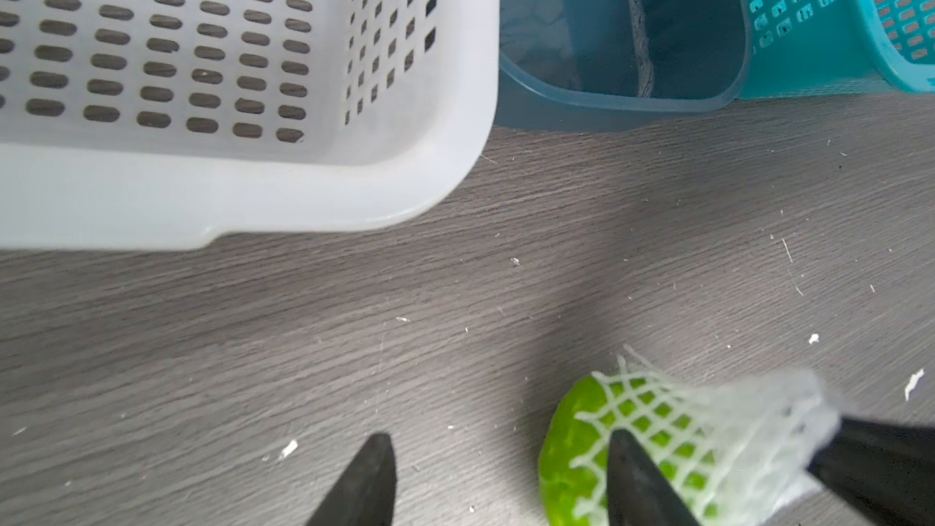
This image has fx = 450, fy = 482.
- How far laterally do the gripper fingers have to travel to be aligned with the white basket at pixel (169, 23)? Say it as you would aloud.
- left by thirteen centimetres
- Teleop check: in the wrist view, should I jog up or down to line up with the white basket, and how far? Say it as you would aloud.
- up by seven centimetres
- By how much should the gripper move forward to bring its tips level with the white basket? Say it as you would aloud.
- thirteen centimetres
